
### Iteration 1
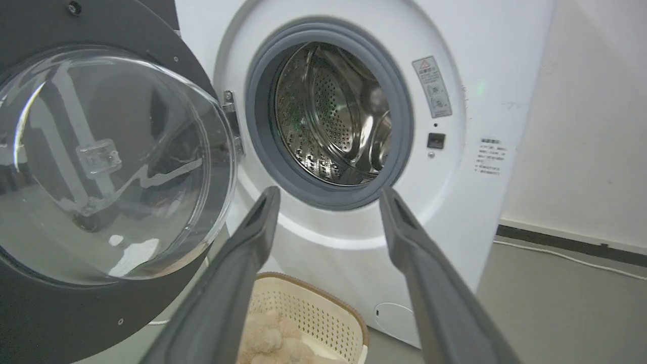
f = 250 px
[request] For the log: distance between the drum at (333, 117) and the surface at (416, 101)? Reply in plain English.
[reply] ~492 millimeters
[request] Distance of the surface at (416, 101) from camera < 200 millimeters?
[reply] Nope
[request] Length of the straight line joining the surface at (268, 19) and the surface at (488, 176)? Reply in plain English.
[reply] Roughly 411 millimeters in a straight line.

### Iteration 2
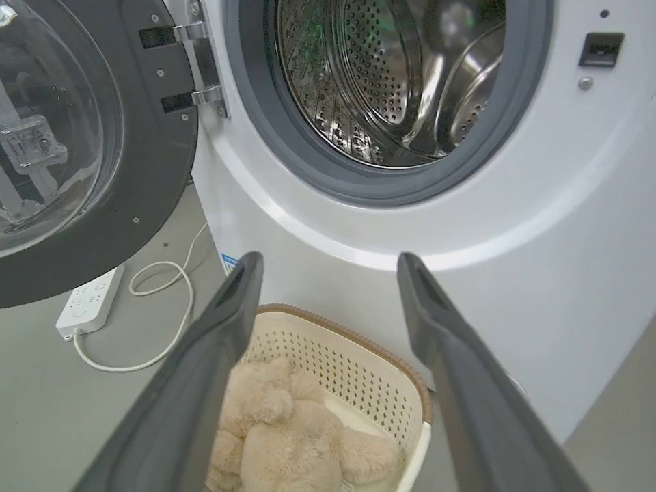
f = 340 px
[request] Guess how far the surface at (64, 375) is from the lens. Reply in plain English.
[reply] It's roughly 632 millimeters from the lens.
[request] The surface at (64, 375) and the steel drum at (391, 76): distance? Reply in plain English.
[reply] About 877 millimeters apart.
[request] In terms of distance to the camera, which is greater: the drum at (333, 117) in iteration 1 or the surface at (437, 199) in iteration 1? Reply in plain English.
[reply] the drum at (333, 117) in iteration 1
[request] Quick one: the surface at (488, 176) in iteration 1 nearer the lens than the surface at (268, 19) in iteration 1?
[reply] Yep
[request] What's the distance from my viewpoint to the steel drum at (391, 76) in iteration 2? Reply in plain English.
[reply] The depth is 676 millimeters.
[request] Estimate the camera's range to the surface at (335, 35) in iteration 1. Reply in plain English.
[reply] Looks like 358 millimeters.
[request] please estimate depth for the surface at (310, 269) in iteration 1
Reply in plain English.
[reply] Roughly 594 millimeters.
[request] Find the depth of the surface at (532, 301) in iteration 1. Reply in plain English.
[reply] I'd say 642 millimeters.
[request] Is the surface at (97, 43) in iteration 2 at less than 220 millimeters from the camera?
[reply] Nope
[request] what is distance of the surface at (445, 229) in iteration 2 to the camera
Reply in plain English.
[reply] 368 millimeters from the camera.
